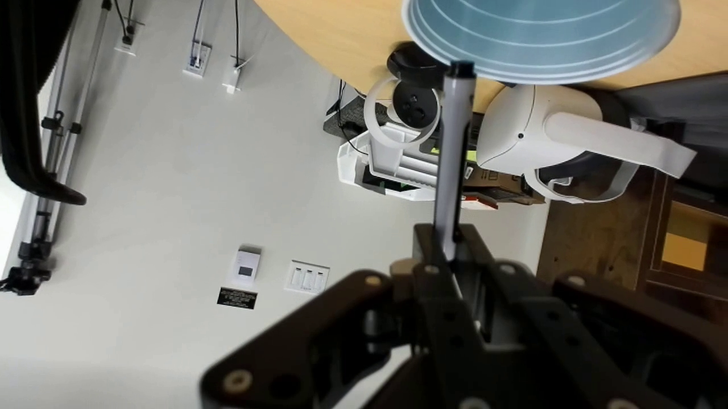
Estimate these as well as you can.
Input: Which of these is closer to the viewer: the spot at pixel <582, 95> or the spot at pixel <174, 26>?
Output: the spot at pixel <582, 95>
Input: Let me check the distance from the spot at pixel <349, 229> to the spot at pixel <636, 241>. Answer in feet.
Output: ~4.8 feet
Input: Quick one: depth of the spot at pixel <636, 241> in feet?
Output: ~1.6 feet
